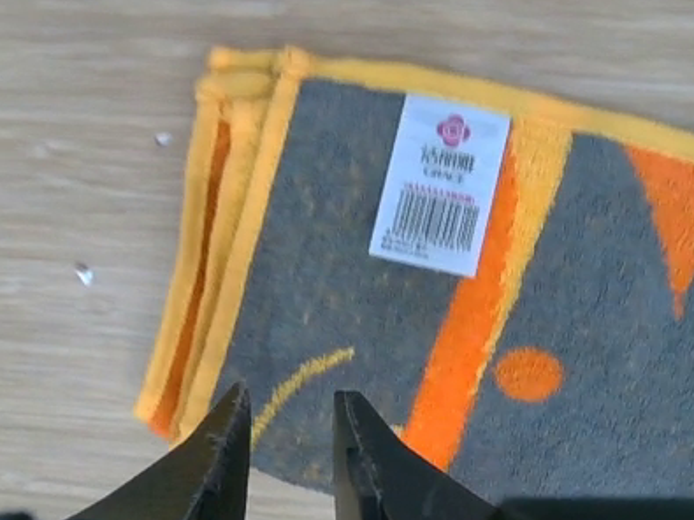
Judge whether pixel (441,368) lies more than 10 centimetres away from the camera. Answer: yes
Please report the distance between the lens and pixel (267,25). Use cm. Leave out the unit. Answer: 21.0
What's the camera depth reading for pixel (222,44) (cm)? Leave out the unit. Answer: 21.1
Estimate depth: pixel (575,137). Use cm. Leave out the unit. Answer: 20.6
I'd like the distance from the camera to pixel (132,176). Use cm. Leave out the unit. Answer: 21.9
